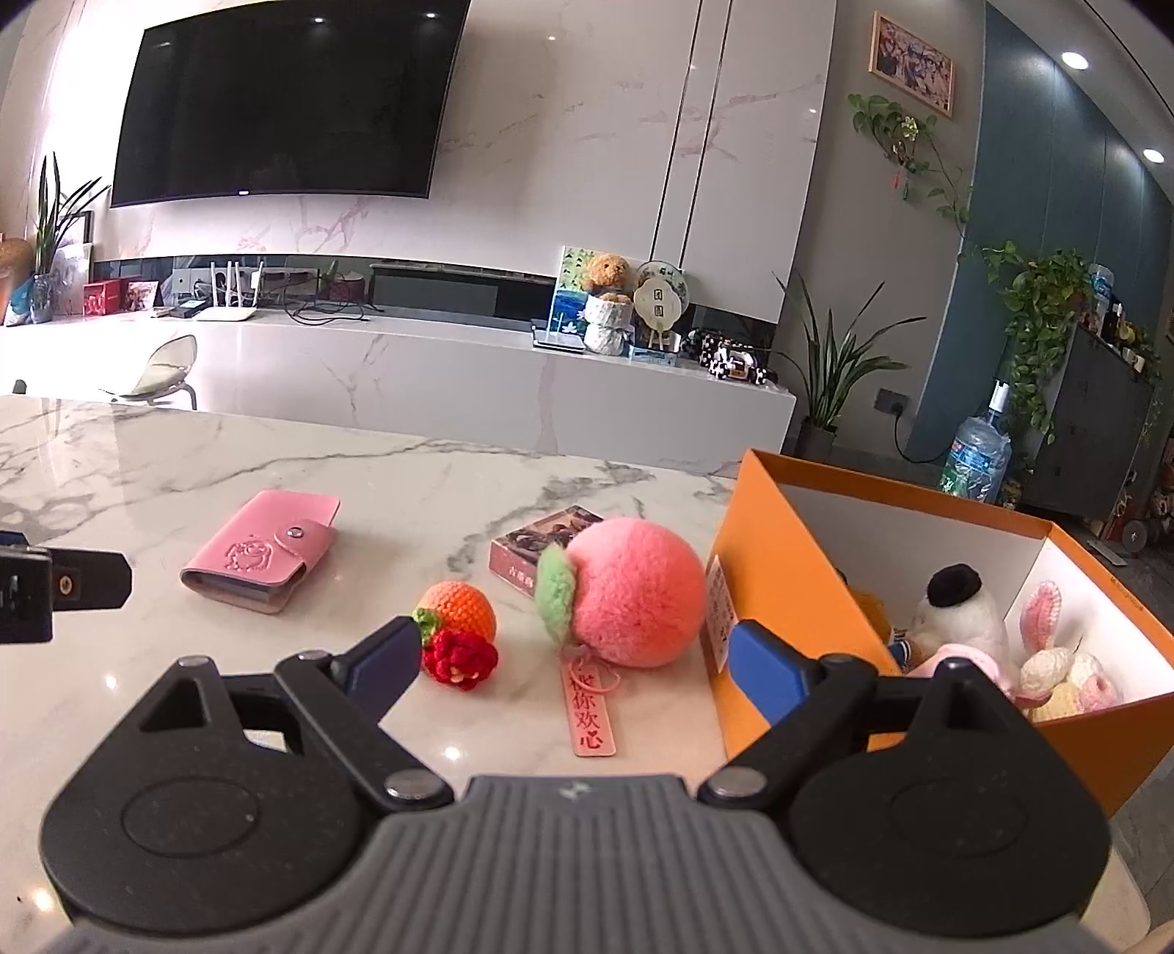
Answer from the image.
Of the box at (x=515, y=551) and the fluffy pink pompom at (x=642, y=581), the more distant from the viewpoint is the box.
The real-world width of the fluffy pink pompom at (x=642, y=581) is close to 6.4 centimeters.
